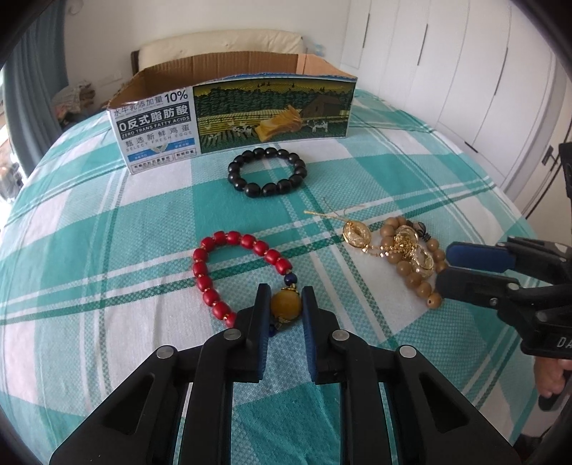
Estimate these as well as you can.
The spot at pixel [344, 167] — depth? Report lengths in centimeters. Format: JSON
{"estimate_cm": 22.0}
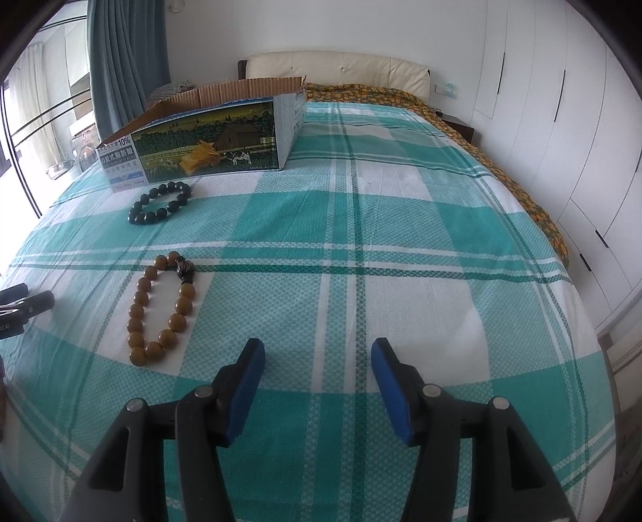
The spot at pixel [364, 408] — depth? Report lengths in centimeters. Format: JSON
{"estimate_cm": 10.4}
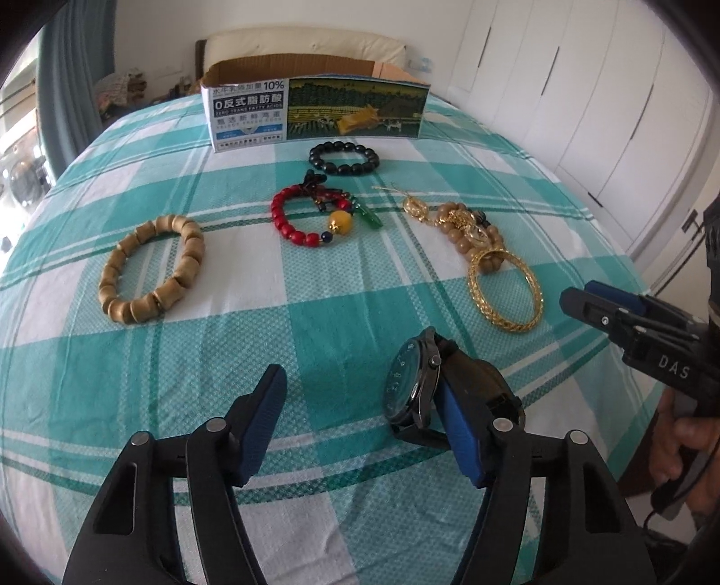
The spot at pixel [386, 339] — depth? Report lengths in centimeters. Format: JSON
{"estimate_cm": 14.8}
